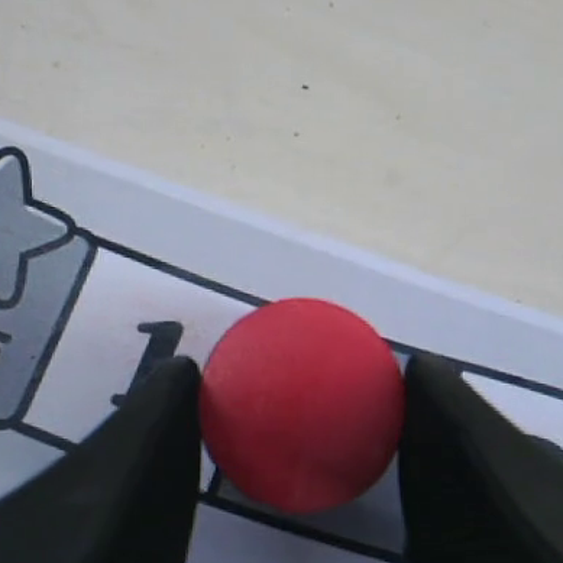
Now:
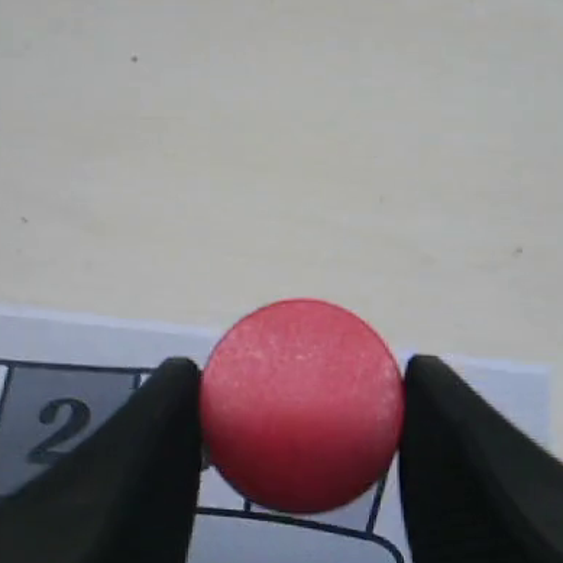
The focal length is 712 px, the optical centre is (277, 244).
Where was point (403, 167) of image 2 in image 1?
out of view
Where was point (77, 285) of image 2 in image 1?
[382, 214]
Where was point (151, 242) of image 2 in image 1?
[497, 173]
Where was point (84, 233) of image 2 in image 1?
[400, 138]
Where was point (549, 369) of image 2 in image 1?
out of view
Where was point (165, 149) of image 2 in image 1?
[531, 37]
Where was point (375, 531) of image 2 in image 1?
out of view
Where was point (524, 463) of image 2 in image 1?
on the gripper
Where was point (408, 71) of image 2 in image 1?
out of view
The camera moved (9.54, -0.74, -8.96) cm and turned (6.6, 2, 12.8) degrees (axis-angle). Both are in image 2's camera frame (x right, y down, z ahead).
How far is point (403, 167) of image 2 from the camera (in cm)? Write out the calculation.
In image 1: out of view, so can't triangulate
Estimated depth ≈ 28.9 cm
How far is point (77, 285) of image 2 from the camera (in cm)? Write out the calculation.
In image 1: (382, 214)
Lens distortion: small
Corrected for the turn = (382, 214) rotated by (-6.6, -2, -12.8) degrees = (357, 276)
Shift in x = 357 - 77 = 280 px
Pixels from centre = 357 - 277 = 80 px
Depth = (focal length * move right - pixels from centre * move ahead) / shift = (712 * 9.54 - 80 * (-8.96)) / 280 = (6792.48 - (-716.8)) / 280 = 7509.28 / 280 = 26.8 cm
